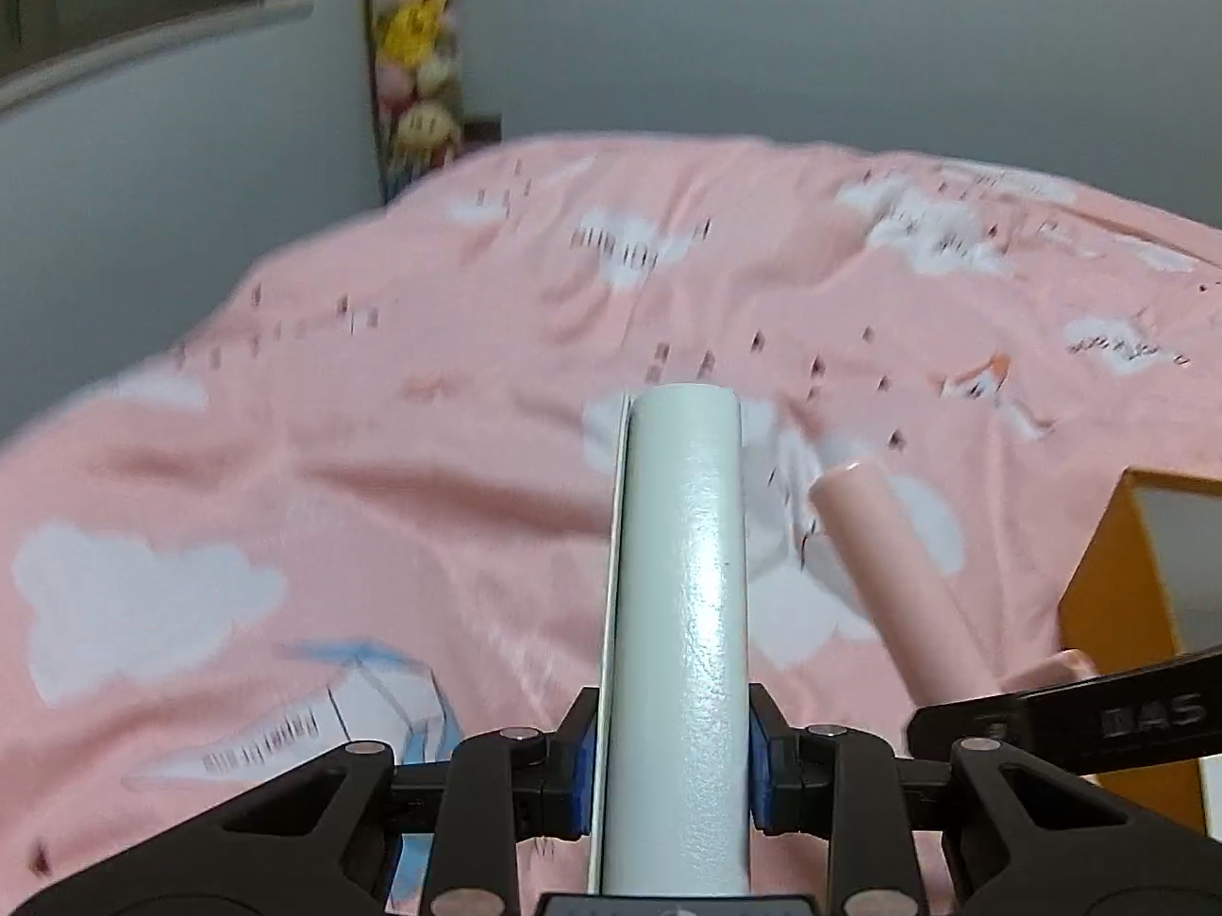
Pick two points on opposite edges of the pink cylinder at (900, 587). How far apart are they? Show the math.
Real size ~ 2.6 cm
Edge pixels: (866, 606), (937, 568)
Size in pixels = sqrt((937 - 866)**2 + (606 - 568)**2) = 81 px
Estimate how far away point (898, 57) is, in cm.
158.9
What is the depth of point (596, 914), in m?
0.060
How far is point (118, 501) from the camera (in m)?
0.293
